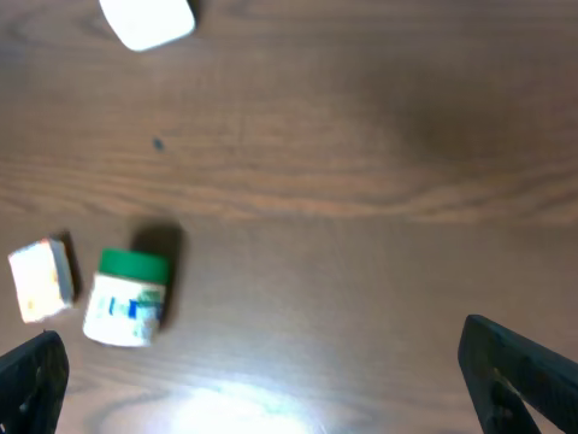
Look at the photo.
Query: camera to the spot at pixel (x=101, y=316) distance pls
(Unit: cm) Number only.
Result: 33.1
Query: Relative to the camera, is the spot at pixel (x=42, y=387) nearer than the spot at pixel (x=314, y=326)?
Result: Yes
Query: How far away from the viewer does the spot at pixel (x=272, y=404) sit? (Unit: cm) Number only.
Result: 36.7
